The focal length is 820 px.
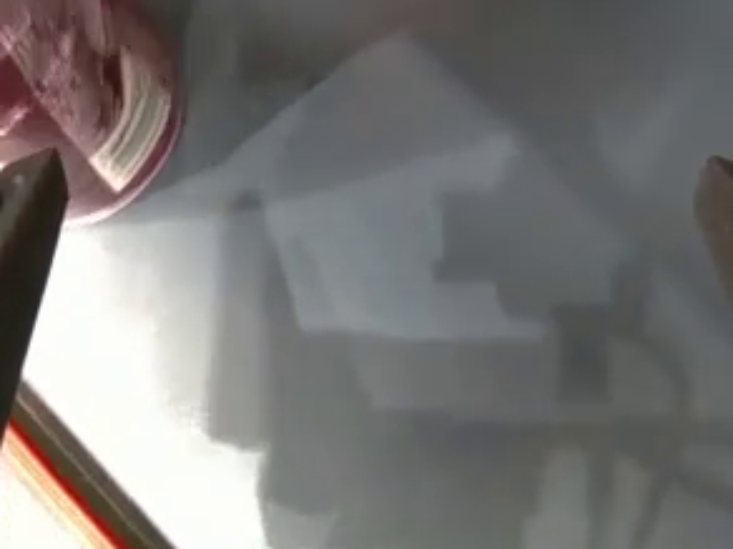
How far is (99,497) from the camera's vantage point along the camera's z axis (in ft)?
0.66

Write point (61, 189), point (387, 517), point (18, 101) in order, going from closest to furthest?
point (61, 189)
point (18, 101)
point (387, 517)

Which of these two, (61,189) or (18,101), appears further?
(18,101)

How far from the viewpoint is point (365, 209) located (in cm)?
21.8

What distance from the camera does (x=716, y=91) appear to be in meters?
0.23

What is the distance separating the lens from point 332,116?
22.1 centimetres

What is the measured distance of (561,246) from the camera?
0.723 feet

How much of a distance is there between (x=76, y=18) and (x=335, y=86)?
89 millimetres

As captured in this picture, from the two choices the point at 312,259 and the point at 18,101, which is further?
the point at 312,259

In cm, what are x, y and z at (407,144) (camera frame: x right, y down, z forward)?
(1.1, -3.6, 22.2)

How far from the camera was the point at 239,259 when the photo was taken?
0.21 m

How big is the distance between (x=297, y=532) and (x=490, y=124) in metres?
0.12

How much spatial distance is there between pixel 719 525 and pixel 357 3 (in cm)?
16.5

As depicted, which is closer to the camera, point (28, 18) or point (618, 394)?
point (28, 18)

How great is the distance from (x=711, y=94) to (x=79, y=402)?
190 millimetres

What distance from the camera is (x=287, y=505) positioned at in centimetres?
20.3

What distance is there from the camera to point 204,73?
0.723 feet

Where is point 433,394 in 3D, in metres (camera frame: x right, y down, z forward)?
(0.016, 0.030, 0.211)

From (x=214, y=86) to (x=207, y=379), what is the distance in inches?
3.10

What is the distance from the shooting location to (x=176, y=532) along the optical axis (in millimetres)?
201

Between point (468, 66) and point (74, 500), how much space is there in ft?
0.50

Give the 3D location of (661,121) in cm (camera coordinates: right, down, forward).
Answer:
(8.2, -4.3, 22.9)

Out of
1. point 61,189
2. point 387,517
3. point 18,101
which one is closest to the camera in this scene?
point 61,189
